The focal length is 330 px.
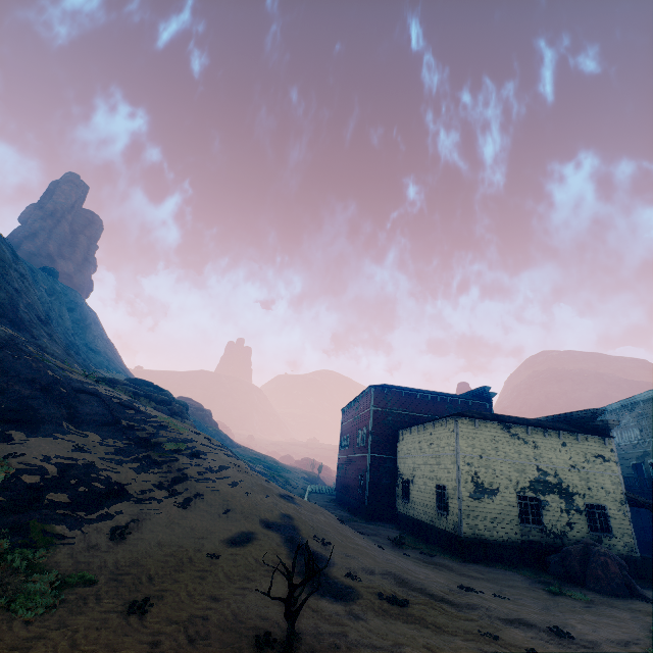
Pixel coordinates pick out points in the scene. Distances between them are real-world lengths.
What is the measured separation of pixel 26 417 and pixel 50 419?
885mm

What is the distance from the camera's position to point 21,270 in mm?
34906

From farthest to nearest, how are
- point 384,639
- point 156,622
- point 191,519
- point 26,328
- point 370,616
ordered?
point 26,328 → point 191,519 → point 370,616 → point 384,639 → point 156,622

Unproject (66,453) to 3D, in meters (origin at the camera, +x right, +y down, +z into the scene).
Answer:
(-10.54, 5.16, 13.25)

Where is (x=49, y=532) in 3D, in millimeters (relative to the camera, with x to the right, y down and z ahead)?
(-8179, 6071, 9641)

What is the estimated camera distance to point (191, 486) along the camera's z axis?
14.9 metres

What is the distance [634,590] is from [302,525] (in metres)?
14.2

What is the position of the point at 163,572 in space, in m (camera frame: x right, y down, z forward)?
(-4.49, 6.80, 9.01)

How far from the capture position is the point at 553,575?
50.0ft

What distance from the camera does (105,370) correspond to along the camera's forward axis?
53219mm

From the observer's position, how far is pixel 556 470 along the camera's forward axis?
1870 centimetres

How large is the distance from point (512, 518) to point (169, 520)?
1686 centimetres

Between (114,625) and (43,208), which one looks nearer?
(114,625)

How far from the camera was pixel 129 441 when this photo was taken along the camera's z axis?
16891 millimetres

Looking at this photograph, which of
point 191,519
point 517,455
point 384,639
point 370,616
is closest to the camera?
point 384,639

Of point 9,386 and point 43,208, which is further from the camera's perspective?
point 43,208

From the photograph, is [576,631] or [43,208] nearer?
[576,631]

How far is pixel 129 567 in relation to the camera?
356 inches

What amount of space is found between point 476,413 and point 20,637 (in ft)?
67.8

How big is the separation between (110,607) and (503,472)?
18467mm

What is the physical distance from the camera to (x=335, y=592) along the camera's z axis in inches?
371

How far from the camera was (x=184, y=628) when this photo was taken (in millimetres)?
6754

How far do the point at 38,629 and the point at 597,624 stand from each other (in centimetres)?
1465
